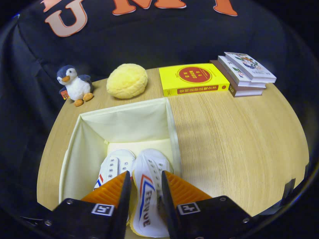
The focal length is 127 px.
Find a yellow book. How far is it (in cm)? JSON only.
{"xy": [193, 79], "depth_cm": 42.4}
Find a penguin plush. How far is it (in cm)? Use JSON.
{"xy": [75, 84], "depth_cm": 46.8}
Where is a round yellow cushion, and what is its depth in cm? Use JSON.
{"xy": [127, 81], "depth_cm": 40.8}
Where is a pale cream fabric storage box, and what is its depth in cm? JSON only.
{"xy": [125, 122], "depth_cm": 25.9}
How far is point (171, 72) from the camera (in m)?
0.483
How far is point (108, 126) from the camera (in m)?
0.272
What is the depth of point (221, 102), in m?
0.376
